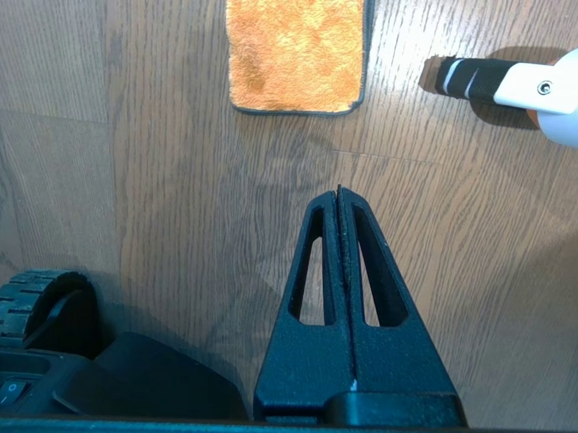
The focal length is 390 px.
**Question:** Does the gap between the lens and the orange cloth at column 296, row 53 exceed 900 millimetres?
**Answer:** No.

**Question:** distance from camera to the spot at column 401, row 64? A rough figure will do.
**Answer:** 391 millimetres.

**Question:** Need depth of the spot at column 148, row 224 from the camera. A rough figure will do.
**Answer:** 482 millimetres.

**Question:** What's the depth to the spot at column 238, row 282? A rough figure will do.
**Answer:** 503 millimetres.

